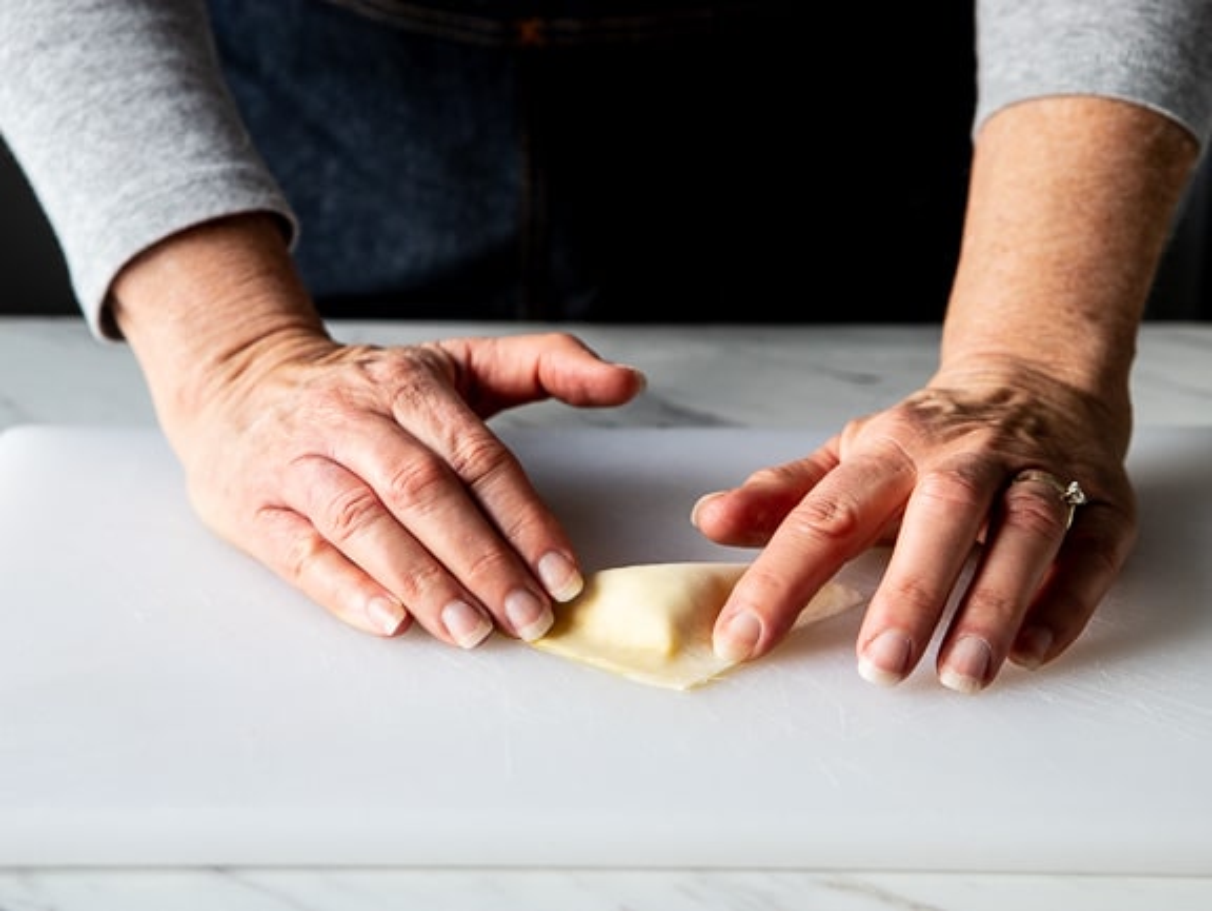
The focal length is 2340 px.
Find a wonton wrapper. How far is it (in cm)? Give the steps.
Location: (663, 621)
Edge pixels: (533, 642), (861, 596)
Span in pixels = sqrt((861 - 533)^2 + (642 - 596)^2) = 331 px
True span: about 11.2 cm
Depth = focal length * true span / span in pixels = 2340 * 11.2 / 331 = 79.2 cm
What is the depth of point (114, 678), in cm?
77.9
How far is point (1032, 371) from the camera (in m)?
0.899
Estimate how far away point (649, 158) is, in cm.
116.7
